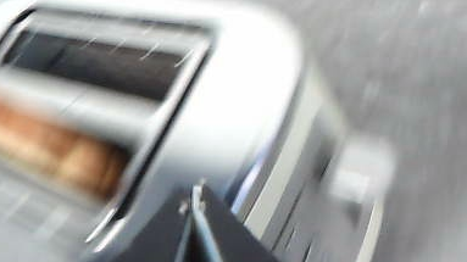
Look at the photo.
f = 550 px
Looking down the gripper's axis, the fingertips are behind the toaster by 11.7 centimetres.
